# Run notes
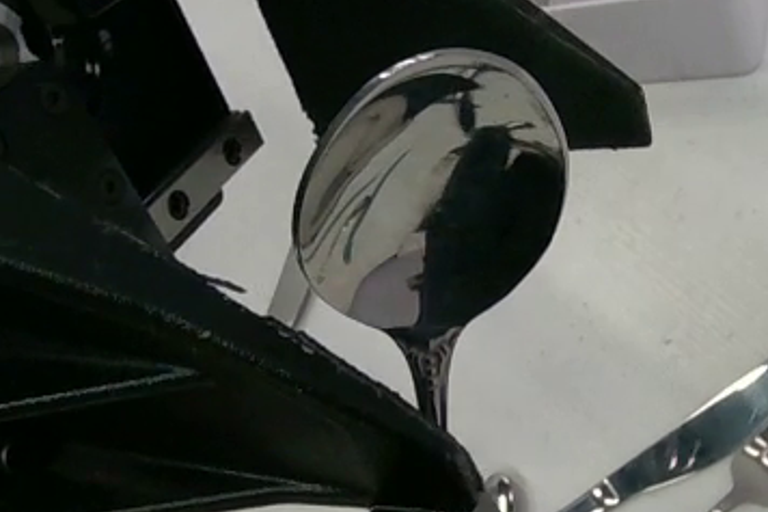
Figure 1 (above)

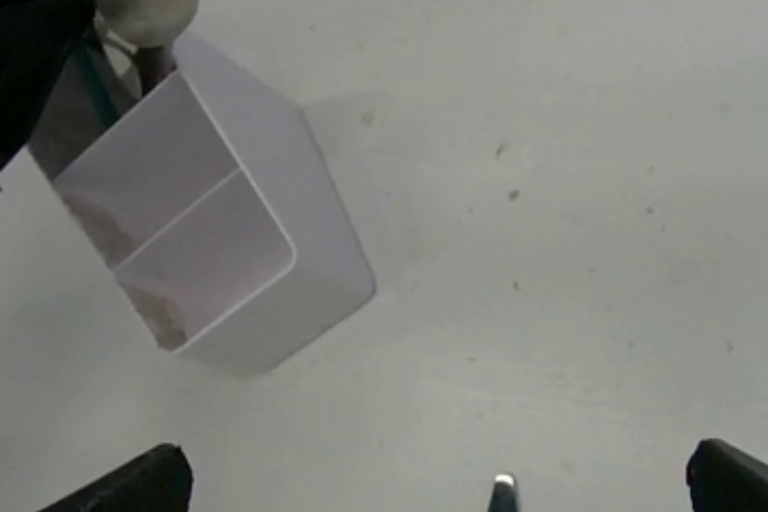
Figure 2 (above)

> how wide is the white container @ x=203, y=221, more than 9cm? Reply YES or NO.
YES
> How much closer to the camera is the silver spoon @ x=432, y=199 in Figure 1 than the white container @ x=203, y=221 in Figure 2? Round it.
29cm
